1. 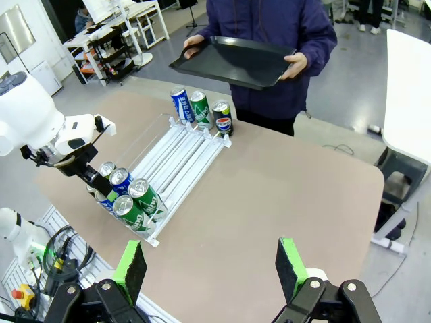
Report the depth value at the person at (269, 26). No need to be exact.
661 mm
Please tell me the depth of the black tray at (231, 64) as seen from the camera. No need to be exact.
666 mm
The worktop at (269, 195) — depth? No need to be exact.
621 mm
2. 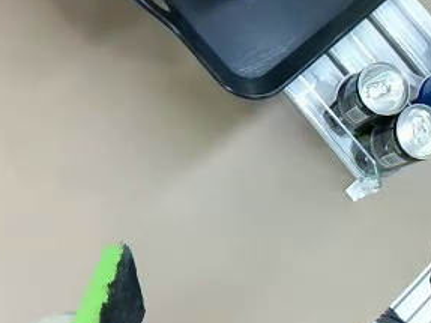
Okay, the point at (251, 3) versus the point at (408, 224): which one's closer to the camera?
The point at (251, 3)
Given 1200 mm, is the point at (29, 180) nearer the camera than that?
Yes
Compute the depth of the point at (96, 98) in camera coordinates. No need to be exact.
570 mm
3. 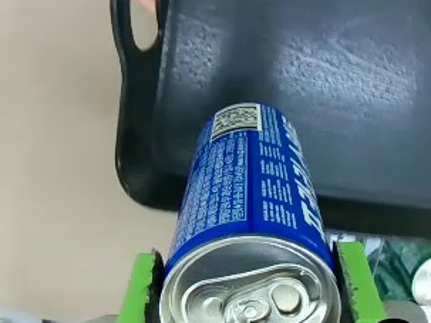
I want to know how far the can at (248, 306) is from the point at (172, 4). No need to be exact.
250 mm
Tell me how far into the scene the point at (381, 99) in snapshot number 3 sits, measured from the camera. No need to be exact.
343 mm
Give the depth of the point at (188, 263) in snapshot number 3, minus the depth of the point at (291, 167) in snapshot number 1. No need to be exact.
-531 mm
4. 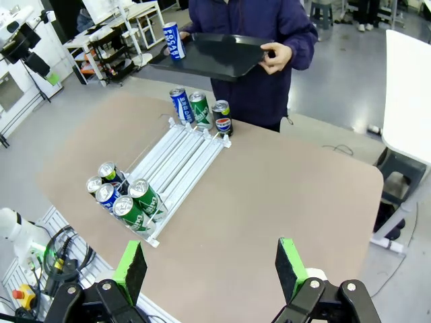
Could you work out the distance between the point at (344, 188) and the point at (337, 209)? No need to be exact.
67 mm
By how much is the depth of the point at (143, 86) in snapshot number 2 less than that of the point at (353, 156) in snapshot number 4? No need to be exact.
1075 mm
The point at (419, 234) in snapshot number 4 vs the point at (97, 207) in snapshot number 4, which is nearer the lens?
The point at (97, 207) in snapshot number 4
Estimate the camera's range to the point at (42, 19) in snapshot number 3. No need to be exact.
511 mm
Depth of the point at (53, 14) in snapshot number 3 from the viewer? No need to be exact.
509 mm
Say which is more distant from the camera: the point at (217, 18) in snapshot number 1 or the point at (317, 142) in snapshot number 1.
The point at (317, 142) in snapshot number 1
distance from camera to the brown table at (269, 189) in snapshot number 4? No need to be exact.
634 mm
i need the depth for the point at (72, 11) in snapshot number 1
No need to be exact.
3056 mm
